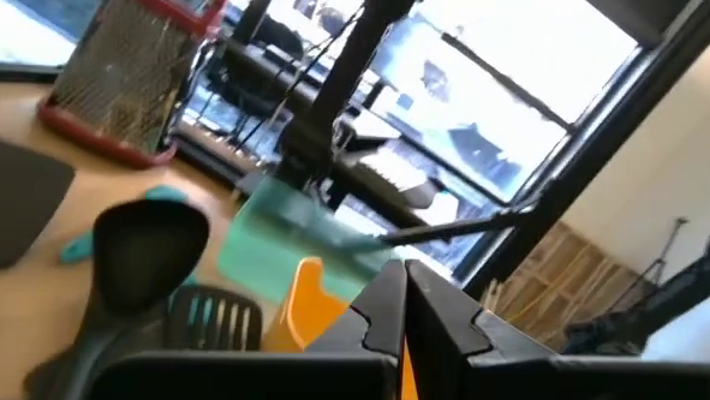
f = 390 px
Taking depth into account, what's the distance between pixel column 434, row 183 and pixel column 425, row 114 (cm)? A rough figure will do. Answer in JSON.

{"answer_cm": 216}

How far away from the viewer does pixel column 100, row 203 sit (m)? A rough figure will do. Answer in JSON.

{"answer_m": 0.42}

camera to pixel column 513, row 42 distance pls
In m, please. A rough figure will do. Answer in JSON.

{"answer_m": 3.09}

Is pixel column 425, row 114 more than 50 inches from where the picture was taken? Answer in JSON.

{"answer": true}

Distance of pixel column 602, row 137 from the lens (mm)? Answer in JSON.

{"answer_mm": 546}

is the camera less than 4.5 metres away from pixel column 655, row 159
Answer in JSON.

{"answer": true}

